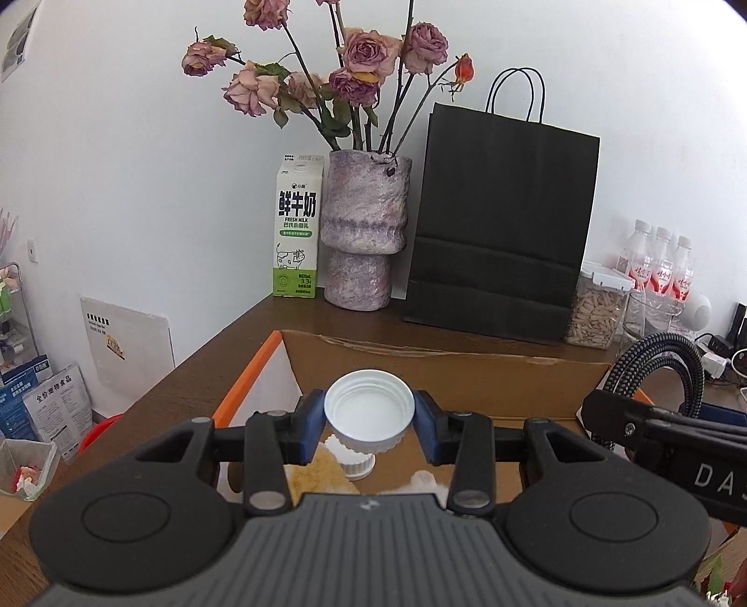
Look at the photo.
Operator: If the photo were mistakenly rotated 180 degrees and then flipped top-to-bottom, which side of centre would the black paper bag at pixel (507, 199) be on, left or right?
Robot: left
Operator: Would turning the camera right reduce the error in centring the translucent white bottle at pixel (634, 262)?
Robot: yes
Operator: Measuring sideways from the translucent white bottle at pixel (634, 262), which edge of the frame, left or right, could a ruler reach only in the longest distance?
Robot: left
